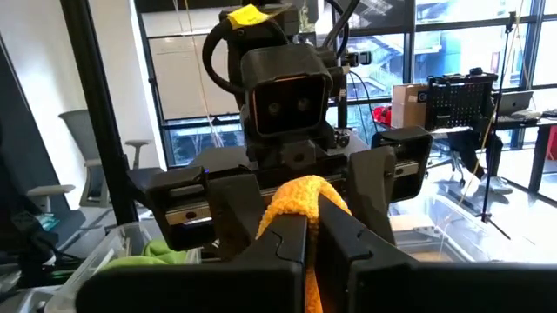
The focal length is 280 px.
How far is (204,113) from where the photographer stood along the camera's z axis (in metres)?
3.445

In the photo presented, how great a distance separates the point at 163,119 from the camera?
135.42 inches

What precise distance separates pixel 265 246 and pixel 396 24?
415.4 centimetres

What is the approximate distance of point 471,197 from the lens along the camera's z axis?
283.8cm

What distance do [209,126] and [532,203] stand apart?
3502mm

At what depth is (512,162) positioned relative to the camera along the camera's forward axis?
10.905 feet

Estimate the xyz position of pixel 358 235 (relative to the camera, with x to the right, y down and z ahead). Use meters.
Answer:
(0.019, 0.020, 0.071)

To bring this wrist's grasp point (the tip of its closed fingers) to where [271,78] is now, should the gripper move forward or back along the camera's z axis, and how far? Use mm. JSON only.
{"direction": "forward", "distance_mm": 48}

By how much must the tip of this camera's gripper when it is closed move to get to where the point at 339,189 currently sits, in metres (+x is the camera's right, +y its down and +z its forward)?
(0.025, 0.002, 0.073)

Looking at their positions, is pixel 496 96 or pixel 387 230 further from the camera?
pixel 496 96

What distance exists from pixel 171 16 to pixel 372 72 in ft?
8.271

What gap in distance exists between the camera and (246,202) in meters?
0.156

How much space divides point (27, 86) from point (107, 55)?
88.9 centimetres

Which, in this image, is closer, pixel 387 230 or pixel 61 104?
pixel 387 230

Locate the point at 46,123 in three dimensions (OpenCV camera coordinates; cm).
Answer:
(-197.8, -27.9, 232.9)

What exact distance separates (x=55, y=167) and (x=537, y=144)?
14.961 ft

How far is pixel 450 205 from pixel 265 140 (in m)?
0.561

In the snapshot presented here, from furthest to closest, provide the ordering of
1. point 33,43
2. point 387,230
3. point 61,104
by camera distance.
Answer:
point 61,104, point 33,43, point 387,230

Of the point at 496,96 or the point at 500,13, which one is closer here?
the point at 496,96

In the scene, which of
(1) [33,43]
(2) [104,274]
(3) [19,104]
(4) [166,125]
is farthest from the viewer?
(4) [166,125]

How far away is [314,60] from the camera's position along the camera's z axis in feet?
0.549

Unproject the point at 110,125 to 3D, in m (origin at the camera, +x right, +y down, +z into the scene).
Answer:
(-0.347, -0.063, 0.560)

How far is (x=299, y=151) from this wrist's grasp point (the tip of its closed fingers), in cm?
7.8

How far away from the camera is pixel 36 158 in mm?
2173

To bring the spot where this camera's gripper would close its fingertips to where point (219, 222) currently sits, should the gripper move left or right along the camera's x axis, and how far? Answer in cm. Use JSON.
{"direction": "left", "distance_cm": 4.7}

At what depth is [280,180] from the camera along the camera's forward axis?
0.185 metres

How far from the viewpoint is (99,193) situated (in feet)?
7.003
